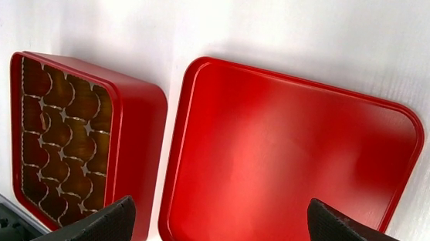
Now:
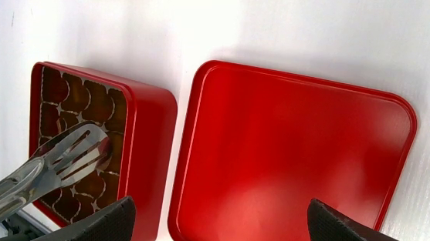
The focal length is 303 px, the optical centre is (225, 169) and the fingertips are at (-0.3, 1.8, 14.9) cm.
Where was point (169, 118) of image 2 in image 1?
[158, 115]
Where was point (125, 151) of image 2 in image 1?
[111, 152]
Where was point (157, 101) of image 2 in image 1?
[145, 98]
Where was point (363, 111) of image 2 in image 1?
[363, 116]
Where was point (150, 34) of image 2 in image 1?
[137, 23]
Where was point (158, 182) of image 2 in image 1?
[148, 183]
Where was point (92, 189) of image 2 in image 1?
[79, 189]
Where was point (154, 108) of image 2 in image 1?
[142, 106]
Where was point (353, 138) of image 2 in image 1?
[353, 143]
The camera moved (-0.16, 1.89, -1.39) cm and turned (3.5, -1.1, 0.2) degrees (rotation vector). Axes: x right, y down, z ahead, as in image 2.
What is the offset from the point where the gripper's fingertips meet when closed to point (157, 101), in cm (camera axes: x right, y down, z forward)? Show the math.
In image 1: (145, 98)
Lens distortion: small
Corrected for the turn = (145, 98) rotated by (-3.5, 1.1, -0.2) degrees = (152, 118)
Shift in y = 118 - 101 = 17 px
Pixels from centre = 118 - 169 = -51 px
Depth = (focal length * move down - pixels from centre * move ahead) / shift = (303 * 1.89 - (-51) * (-1.39)) / 17 = (572.67 - 70.89) / 17 = 501.78 / 17 = 29.5 cm
Right of the camera = (x - centre x) * depth / focal length = (157 - 225) * 29.5 / 303 = -6.6 cm
Down from the camera = (y - centre y) * depth / focal length = (101 - 169) * 29.5 / 303 = -6.6 cm
From the fingertips = (right, down, depth) - fingertips = (-6.6, -6.6, 29.5) - (-0.3, 1.8, 14.9) = (-6.3, -8.4, 14.6) cm
Between the fingers? no
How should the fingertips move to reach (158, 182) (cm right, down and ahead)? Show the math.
In image 1: (148, 183)
Lens distortion: small
Corrected for the turn = (148, 183) rotated by (-3.5, 1.1, -0.2) degrees = (154, 202)
Shift in y = 202 - 182 = 20 px
Pixels from centre = 202 - 169 = 33 px
Depth = (focal length * move down - pixels from centre * move ahead) / shift = (303 * 1.89 - 33 * (-1.39)) / 20 = (572.67 - (-45.87)) / 20 = 618.54 / 20 = 30.9 cm
Right of the camera = (x - centre x) * depth / focal length = (158 - 225) * 30.9 / 303 = -6.8 cm
Down from the camera = (y - centre y) * depth / focal length = (182 - 169) * 30.9 / 303 = 1.3 cm
From the fingertips = (right, down, depth) - fingertips = (-6.8, 1.3, 30.9) - (-0.3, 1.8, 14.9) = (-6.5, -0.5, 16.0) cm
Between the fingers? no
